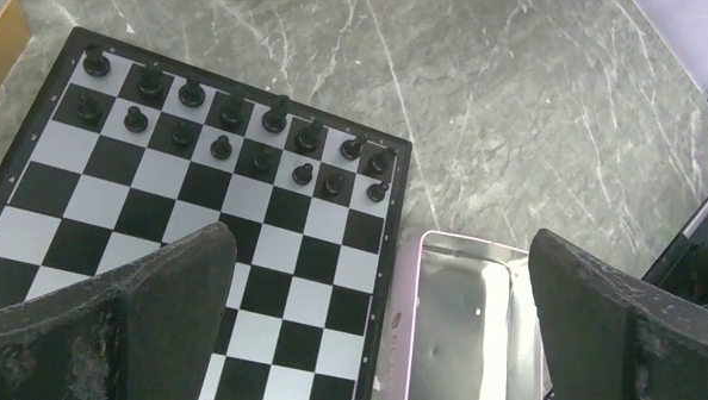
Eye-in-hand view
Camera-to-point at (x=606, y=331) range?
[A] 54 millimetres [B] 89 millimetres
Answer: B
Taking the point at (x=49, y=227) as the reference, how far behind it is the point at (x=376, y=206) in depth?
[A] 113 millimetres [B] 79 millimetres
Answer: B
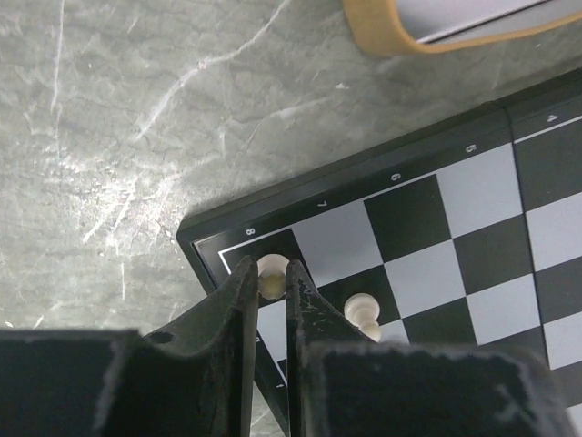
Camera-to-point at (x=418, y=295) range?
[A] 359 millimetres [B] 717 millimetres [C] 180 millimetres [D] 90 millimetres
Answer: C
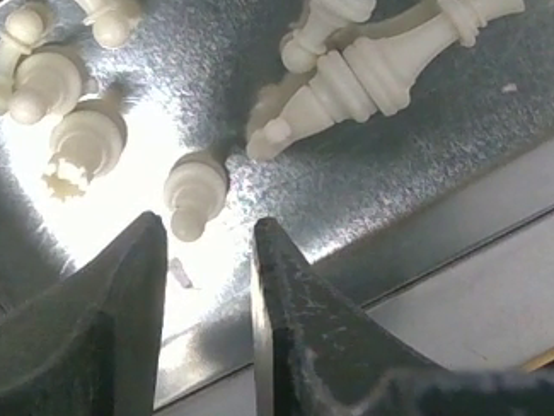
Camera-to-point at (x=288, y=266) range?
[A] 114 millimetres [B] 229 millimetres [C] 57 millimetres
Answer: A
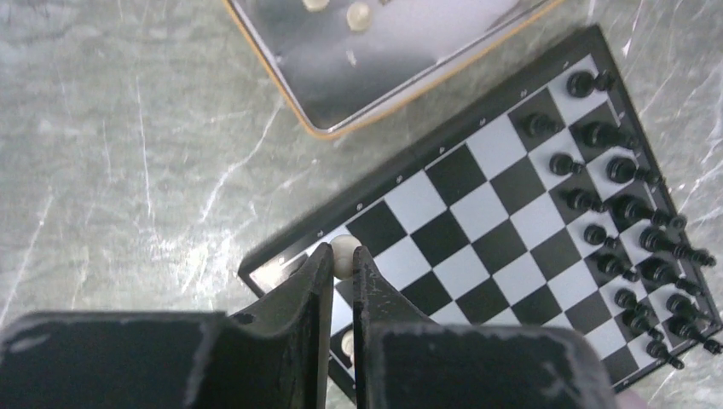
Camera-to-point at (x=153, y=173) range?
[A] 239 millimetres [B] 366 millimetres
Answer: A
